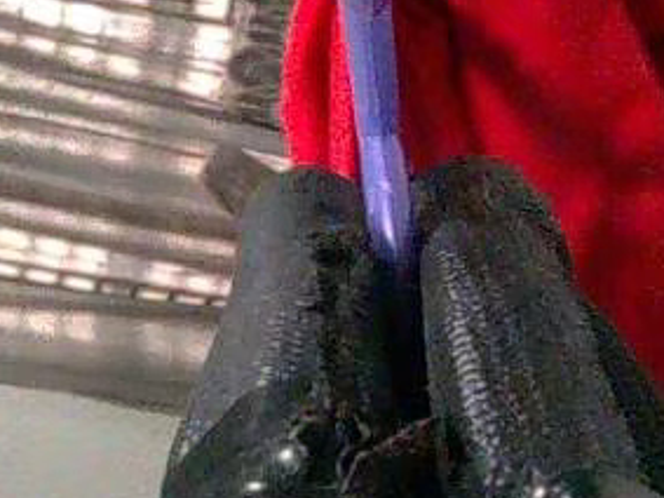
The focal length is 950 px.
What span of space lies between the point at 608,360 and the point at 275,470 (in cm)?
2.5

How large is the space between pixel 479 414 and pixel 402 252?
0.064 ft

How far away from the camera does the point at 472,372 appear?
66 mm

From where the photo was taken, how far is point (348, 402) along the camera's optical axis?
0.07 meters

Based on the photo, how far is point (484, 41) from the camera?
0.14 m

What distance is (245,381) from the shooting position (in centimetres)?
6.7

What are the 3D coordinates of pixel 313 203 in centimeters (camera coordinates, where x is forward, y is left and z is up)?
(8.4, 0.2, 0.4)

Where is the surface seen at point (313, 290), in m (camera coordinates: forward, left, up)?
(0.073, 0.001, -0.003)

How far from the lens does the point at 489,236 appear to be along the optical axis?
75mm

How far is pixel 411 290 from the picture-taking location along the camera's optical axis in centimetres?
7.9

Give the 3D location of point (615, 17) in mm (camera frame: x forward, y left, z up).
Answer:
(144, -44, 36)

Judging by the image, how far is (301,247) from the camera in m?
0.08

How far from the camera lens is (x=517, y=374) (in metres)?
0.06

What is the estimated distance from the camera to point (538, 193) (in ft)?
0.28
